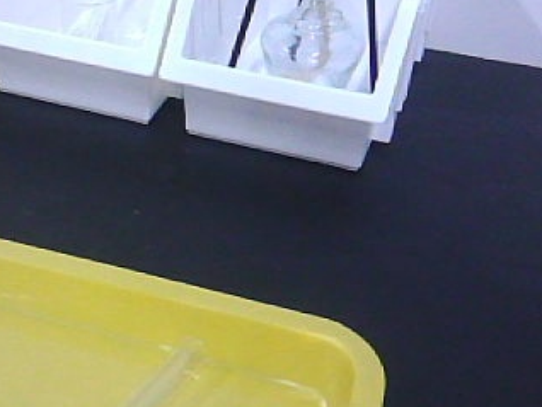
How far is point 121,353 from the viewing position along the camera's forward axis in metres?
0.435

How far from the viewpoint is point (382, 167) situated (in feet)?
2.003

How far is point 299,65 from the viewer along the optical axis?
2.120 feet

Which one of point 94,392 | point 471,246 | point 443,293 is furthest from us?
point 471,246

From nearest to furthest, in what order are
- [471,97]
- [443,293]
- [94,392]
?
[94,392]
[443,293]
[471,97]

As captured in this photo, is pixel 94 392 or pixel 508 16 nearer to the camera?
pixel 94 392

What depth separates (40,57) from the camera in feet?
2.005

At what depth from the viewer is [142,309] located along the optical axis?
43.5 cm

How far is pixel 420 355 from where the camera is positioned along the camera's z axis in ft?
1.516

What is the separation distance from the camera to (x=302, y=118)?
0.583 m

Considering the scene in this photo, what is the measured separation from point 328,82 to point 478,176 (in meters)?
0.131

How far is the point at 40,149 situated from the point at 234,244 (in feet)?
0.561

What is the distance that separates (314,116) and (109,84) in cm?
15.3

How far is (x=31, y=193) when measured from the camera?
54.9 centimetres

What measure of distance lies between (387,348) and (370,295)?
4.3 cm

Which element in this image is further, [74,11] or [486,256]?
[74,11]

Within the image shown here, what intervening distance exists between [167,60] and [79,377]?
245 millimetres

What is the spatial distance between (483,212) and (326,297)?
144 mm

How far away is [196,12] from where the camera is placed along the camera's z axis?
58.8 centimetres

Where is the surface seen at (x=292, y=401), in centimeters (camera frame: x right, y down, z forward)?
(1.1, 10.0, 42.1)

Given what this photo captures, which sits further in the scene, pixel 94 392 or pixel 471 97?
pixel 471 97

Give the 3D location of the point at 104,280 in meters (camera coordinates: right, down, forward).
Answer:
(-0.087, 0.040, 0.436)

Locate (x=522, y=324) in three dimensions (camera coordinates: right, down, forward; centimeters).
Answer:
(14.0, 6.9, 49.1)
